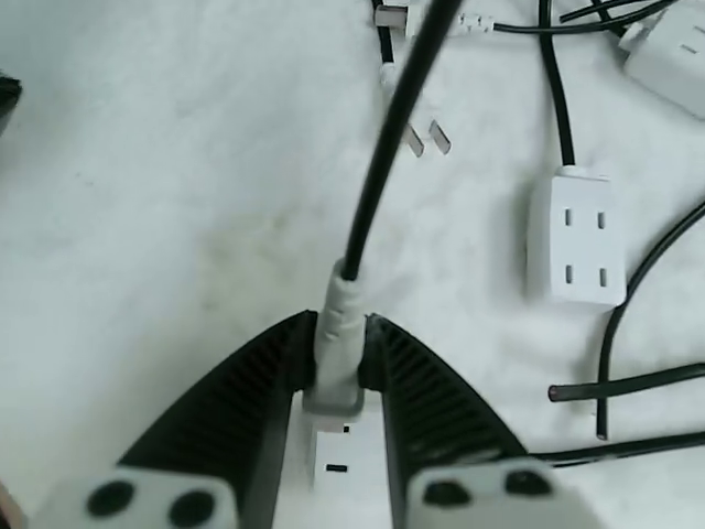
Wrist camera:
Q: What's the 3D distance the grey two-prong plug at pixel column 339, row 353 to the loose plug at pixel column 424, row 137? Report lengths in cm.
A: 12.8 cm
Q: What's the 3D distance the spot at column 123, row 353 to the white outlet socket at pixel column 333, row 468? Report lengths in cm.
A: 9.2 cm
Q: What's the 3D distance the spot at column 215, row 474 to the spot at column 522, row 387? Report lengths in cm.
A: 13.5 cm
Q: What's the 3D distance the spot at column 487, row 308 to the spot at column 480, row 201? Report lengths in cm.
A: 4.6 cm
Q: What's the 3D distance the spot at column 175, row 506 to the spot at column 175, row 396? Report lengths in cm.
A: 12.6 cm
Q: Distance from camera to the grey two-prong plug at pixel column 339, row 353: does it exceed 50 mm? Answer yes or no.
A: yes
